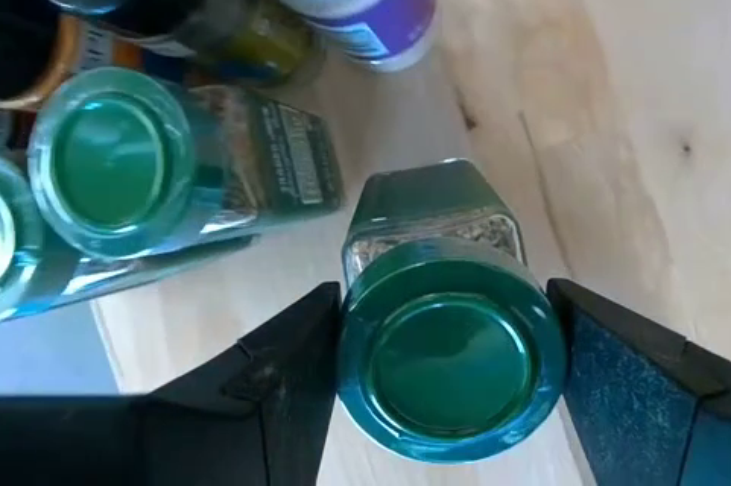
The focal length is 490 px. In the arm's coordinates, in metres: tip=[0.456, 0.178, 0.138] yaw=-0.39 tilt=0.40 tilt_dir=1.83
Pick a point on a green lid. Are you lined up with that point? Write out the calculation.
Green lid: at (453, 357)
Going straight down, the gripper lands at: (450, 302)
Gap right in the picture ≈ 0.004 m
Gap up in the picture ≈ -0.006 m
Picture right, in the arm's axes = (cos(yaw), sin(yaw)) = (cos(-0.39), sin(-0.39)) = (0.925, -0.380)
Picture up, in the arm's axes = (-sin(yaw), cos(yaw)) = (0.380, 0.925)
Move = gap right * picture right + gap up * picture up = 0.004 * (0.925, -0.380) + (-0.006) * (0.380, 0.925) = (0.001, -0.007) m
Goal = tip + move = (0.456, 0.178) + (0.001, -0.007) = (0.457, 0.171) m
Length of the move = sqrt(0.001^2 + (-0.007)^2) = 0.007 m
Lined up (within 0.02 m)? 0.007 < 0.02, so yes
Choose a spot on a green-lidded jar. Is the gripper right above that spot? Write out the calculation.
Green-lidded jar: at (143, 161)
Going straight down, the gripper lands at: (450, 302)
Gap right in the picture ≈ -0.068 m
Gap up in the picture ≈ 0.033 m
Picture right, in the arm's axes = (cos(yaw), sin(yaw)) = (cos(-0.39), sin(-0.39)) = (0.925, -0.380)
Picture up, in the arm's axes = (-sin(yaw), cos(yaw)) = (0.380, 0.925)
Move = gap right * picture right + gap up * picture up = -0.068 * (0.925, -0.380) + 0.033 * (0.380, 0.925) = (-0.050, 0.056) m
Goal = tip + move = (0.456, 0.178) + (-0.050, 0.056) = (0.406, 0.234) m
Length of the move = sqrt((-0.050)^2 + 0.056^2) = 0.075 m
Lined up (within 0.02 m)? 0.075 >= 0.02, so no
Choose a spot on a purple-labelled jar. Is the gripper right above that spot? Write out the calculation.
Purple-labelled jar: at (368, 8)
Going straight down, the gripper lands at: (450, 302)
Gap right in the picture ≈ -0.027 m
Gap up in the picture ≈ 0.077 m
Picture right, in the arm's axes = (cos(yaw), sin(yaw)) = (cos(-0.39), sin(-0.39)) = (0.925, -0.380)
Picture up, in the arm's axes = (-sin(yaw), cos(yaw)) = (0.380, 0.925)
Move = gap right * picture right + gap up * picture up = -0.027 * (0.925, -0.380) + 0.077 * (0.380, 0.925) = (0.004, 0.081) m
Goal = tip + move = (0.456, 0.178) + (0.004, 0.081) = (0.460, 0.259) m
Length of the move = sqrt(0.004^2 + 0.081^2) = 0.081 m
Lined up (within 0.02 m)? 0.081 >= 0.02, so no
